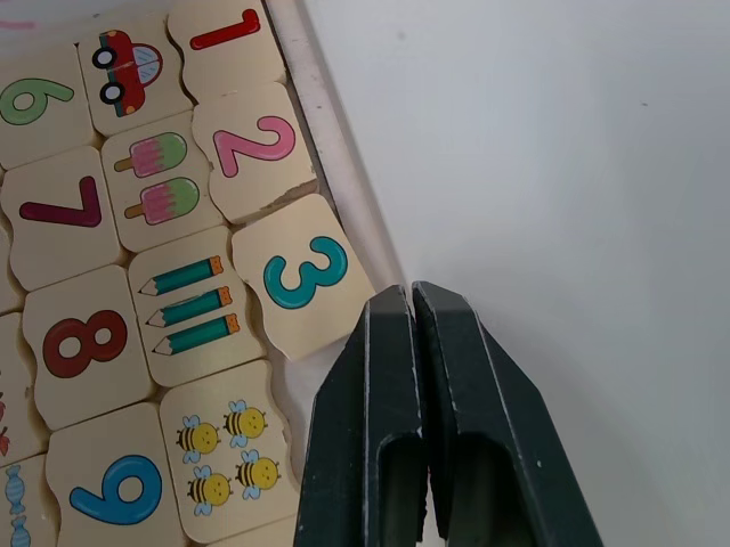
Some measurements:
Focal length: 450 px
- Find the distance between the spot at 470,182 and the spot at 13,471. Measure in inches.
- That's roughly 5.2 in.
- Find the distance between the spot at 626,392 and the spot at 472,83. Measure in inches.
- That's roughly 3.5 in.
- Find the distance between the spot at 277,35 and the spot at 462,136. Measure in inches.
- That's roughly 2.4 in.
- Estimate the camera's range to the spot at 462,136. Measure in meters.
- Around 0.120 m.
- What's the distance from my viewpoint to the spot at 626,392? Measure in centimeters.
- It's about 10.4 cm away.
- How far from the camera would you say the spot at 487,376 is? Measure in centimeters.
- Maybe 6.7 cm.
